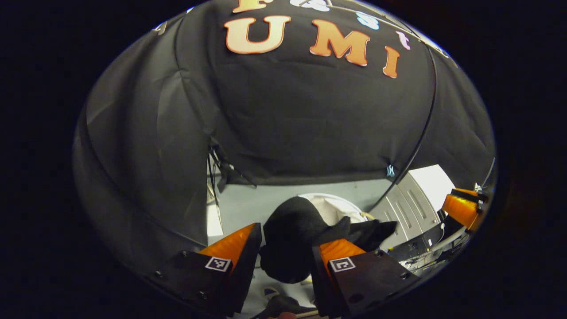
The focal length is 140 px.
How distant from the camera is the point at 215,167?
933 millimetres

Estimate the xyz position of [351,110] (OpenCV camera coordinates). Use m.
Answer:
(0.377, -0.322, 0.668)

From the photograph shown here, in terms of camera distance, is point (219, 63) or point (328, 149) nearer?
point (219, 63)

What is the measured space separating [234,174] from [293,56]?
93.8 cm

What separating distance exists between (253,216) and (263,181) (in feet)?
1.011

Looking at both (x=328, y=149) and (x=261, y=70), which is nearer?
(x=261, y=70)

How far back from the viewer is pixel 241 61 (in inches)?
18.90

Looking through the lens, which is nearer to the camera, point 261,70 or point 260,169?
point 261,70

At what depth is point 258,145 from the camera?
82.7 centimetres

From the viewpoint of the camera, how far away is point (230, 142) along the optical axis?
813 millimetres

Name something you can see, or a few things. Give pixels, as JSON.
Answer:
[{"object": "laundry hamper", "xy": [339, 205]}]

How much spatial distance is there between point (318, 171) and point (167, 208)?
1.018m

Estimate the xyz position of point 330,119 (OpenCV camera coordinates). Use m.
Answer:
(0.258, -0.265, 0.713)

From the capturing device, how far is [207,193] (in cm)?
93.7

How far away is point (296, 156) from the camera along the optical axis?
900 mm

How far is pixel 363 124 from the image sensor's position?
0.728 m

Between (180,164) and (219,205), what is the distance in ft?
1.689

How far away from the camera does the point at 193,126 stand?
651 millimetres
